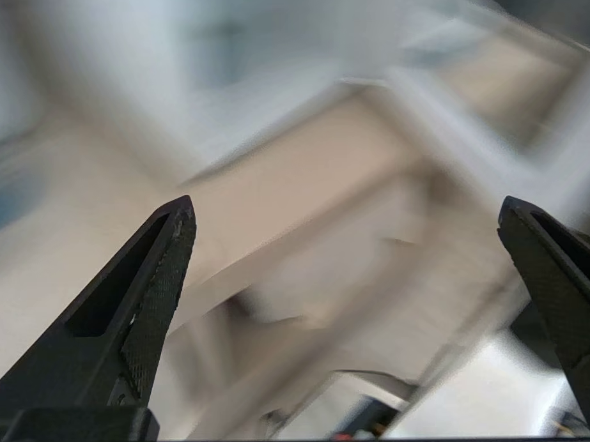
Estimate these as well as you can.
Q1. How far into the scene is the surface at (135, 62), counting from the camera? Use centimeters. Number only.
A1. 40.4

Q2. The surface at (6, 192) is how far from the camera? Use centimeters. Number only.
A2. 53.0

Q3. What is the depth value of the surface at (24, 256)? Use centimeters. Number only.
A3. 47.8

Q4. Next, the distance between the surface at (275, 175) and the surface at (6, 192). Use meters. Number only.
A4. 0.339

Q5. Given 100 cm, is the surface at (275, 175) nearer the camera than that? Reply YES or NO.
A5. YES

